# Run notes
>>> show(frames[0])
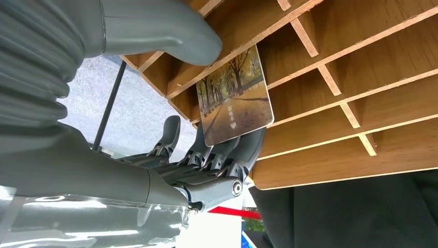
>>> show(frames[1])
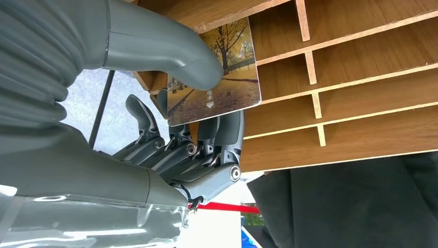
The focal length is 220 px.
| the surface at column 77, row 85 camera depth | 118 centimeters |
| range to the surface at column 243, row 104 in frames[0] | 12 centimeters |
